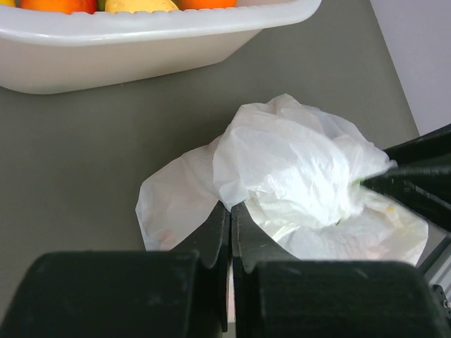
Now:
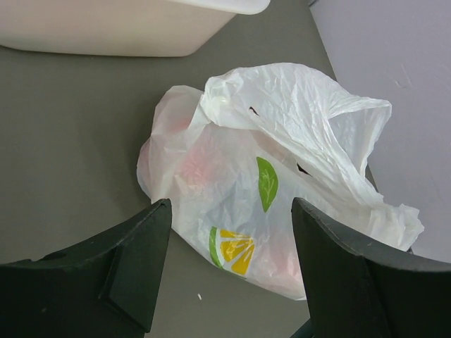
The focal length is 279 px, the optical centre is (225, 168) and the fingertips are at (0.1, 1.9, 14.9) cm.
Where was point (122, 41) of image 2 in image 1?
[151, 68]
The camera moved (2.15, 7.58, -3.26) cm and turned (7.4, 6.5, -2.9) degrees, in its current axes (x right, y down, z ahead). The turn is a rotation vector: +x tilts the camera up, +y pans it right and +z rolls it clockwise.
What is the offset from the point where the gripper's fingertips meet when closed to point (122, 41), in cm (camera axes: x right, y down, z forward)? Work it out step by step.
In image 1: (151, 68)
Lens distortion: small
With the camera's turn undone = (151, 68) rotated by (-7.4, -6.5, 2.9) degrees = (124, 100)
Disparity in y = 100 - 41 = 59 px
Pixels from centre = 100 - 168 = -68 px
Depth = (focal length * move down - pixels from centre * move ahead) / disparity = (279 * 7.58 - (-68) * (-3.26)) / 59 = (2114.82 - 221.68) / 59 = 1893.14 / 59 = 32.1 cm
Right of the camera ~ -12.0 cm
Down from the camera ~ -14.6 cm
From the fingertips = (right, down, depth) - fingertips = (-12.0, -14.6, 32.1) - (0.1, 1.9, 14.9) = (-12.1, -16.5, 17.2) cm
Would closing now pinch that exact spot? no
